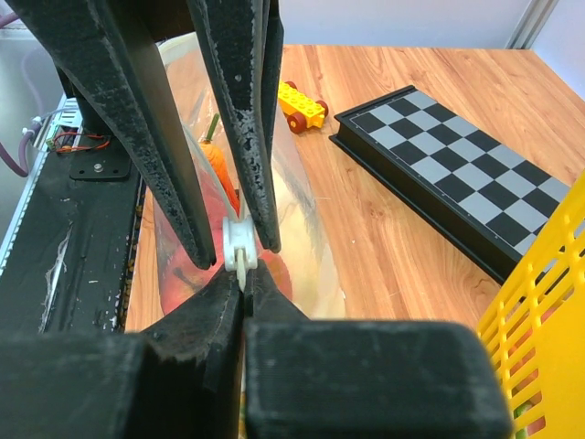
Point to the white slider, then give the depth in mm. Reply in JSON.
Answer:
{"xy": [239, 250], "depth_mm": 126}

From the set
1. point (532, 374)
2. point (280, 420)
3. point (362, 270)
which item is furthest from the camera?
point (362, 270)

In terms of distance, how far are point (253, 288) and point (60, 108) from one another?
563 millimetres

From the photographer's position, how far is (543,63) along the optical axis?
777mm

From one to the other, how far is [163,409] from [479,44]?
968mm

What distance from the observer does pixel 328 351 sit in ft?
0.110

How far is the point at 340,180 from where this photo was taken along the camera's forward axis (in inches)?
19.98

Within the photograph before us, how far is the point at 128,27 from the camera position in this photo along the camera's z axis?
85mm

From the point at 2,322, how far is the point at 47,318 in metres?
0.039

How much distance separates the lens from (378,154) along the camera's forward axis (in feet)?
1.634

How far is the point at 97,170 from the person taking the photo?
1.508ft

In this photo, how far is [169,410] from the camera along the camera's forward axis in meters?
0.049

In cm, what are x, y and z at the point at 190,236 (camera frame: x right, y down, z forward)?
(-2.7, 0.4, 10.2)

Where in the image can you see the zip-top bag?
[294,206]

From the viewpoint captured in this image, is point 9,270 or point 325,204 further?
point 325,204

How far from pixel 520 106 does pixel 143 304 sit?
65.7cm

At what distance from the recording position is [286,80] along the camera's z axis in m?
0.645

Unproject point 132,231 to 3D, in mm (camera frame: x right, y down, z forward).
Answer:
(-178, 14, 423)

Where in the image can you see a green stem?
(212, 128)

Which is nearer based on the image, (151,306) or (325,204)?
(151,306)

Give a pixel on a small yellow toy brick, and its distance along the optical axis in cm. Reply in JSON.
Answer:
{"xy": [301, 102], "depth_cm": 55.8}
